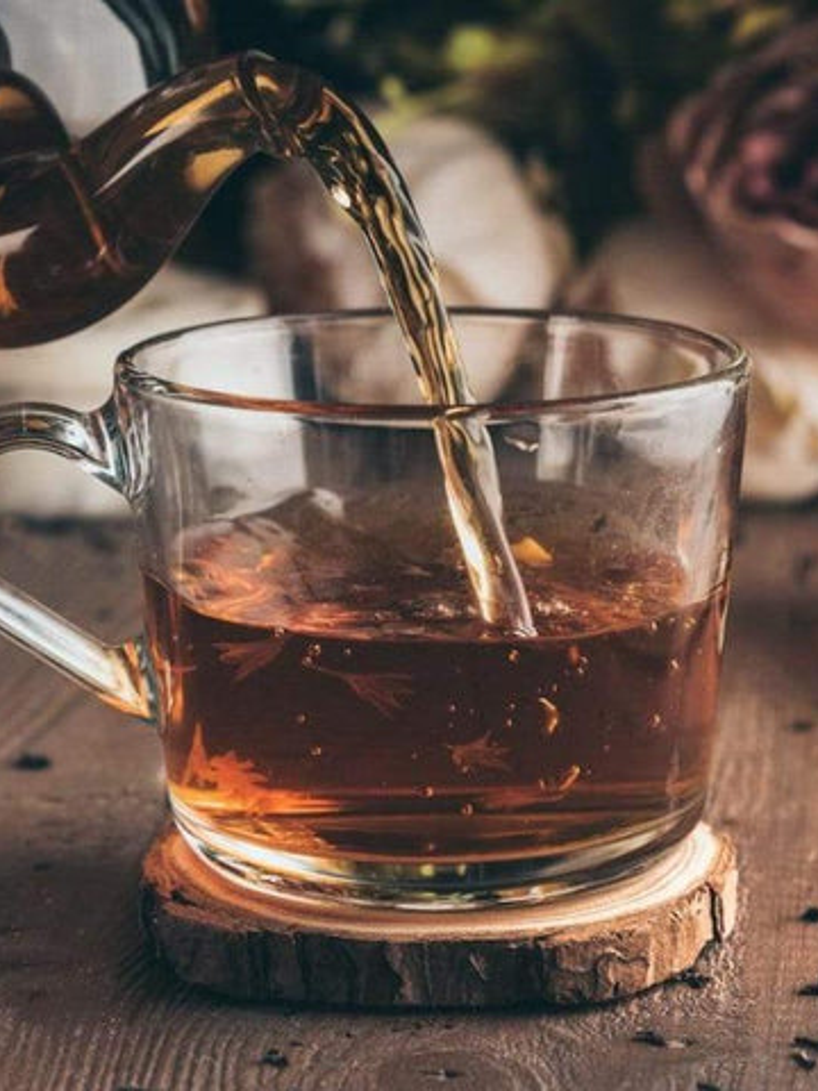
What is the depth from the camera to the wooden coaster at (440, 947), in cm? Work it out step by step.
Opposite edges: (143, 913), (737, 917)
Physical size parallel to the image plane ≈ 7.9 cm
Size in the image = sqrt((737 - 143)^2 + (917 - 913)^2) = 594 px
Focal length ≈ 3190 px
Distance = focal length * physical size / size in the image = 3190 * 7.9 / 594 = 42.4 cm
